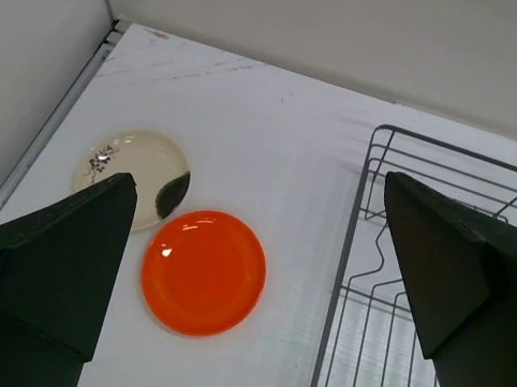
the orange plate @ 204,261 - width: 15 cm
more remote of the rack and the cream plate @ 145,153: the cream plate
